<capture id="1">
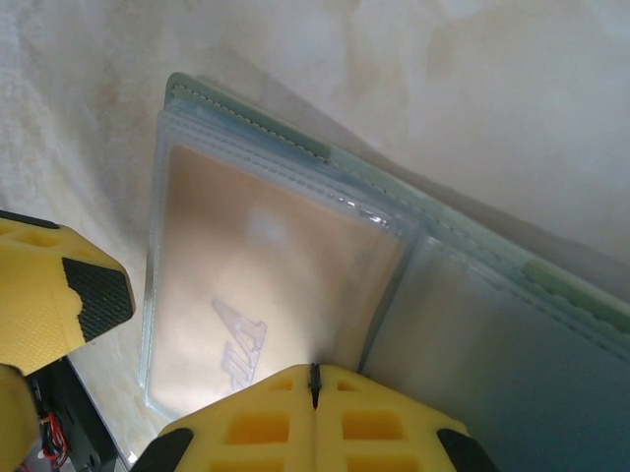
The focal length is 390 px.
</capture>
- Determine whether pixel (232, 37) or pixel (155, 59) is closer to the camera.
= pixel (232, 37)
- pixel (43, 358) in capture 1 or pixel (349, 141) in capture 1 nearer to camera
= pixel (349, 141) in capture 1
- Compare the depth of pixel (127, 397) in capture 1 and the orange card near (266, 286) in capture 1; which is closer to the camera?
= orange card near (266, 286) in capture 1
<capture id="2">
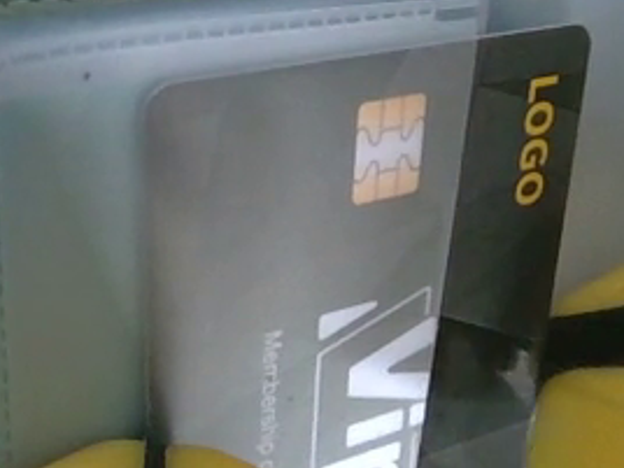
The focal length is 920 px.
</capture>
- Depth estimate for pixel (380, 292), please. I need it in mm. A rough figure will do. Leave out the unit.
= 103
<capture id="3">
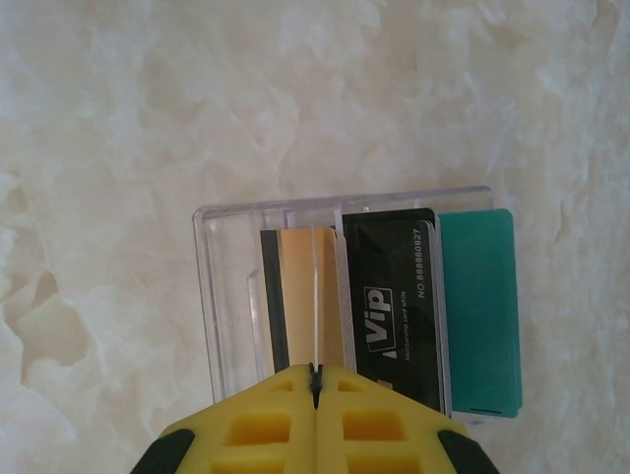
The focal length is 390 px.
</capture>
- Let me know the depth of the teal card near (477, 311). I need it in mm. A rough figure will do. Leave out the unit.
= 160
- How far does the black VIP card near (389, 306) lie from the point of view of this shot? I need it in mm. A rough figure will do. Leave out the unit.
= 163
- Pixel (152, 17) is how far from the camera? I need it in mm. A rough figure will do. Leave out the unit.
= 171
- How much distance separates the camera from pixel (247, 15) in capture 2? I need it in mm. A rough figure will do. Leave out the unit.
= 84
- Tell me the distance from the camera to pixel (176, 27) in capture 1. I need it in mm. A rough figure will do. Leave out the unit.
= 109
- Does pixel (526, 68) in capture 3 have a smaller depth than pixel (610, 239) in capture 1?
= Nope.
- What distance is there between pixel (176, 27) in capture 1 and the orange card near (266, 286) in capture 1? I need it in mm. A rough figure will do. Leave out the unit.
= 79
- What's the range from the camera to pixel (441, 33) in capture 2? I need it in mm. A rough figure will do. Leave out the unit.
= 97
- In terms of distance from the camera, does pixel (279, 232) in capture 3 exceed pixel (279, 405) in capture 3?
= Yep.
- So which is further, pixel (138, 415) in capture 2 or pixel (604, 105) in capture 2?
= pixel (604, 105) in capture 2
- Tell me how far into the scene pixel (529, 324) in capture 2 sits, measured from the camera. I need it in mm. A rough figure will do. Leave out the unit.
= 120
